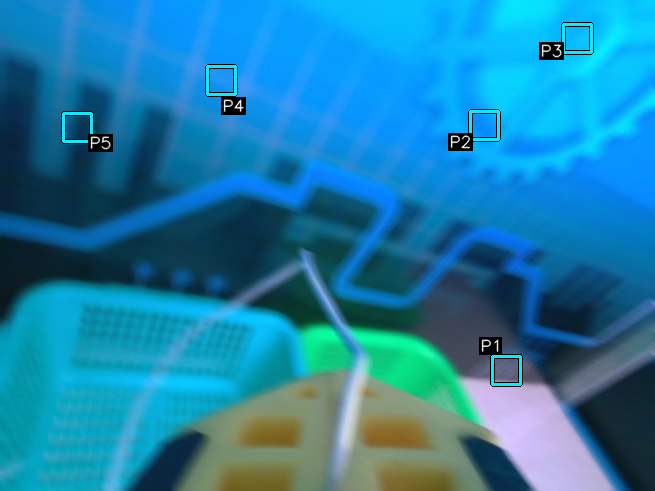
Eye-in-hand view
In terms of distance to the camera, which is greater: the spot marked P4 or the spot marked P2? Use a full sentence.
Of the spot marked P4 and the spot marked P2, the one sitting further away is the spot marked P2.
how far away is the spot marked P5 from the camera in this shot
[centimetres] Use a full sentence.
The camera is separated from the spot marked P5 by 29.1 centimeters.
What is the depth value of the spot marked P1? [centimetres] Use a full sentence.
The spot marked P1 lies at roughly 75.2 centimeters from the camera.
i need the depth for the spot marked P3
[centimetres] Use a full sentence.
The depth of the spot marked P3 is 33.2 centimeters.
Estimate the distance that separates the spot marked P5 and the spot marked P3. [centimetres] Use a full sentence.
The spot marked P3 lies at a distance from the spot marked P5 of about 40.7 centimeters.
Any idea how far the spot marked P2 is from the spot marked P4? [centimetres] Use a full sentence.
The actual distance between the spot marked P2 and the spot marked P4 is close to 23.9 centimeters.
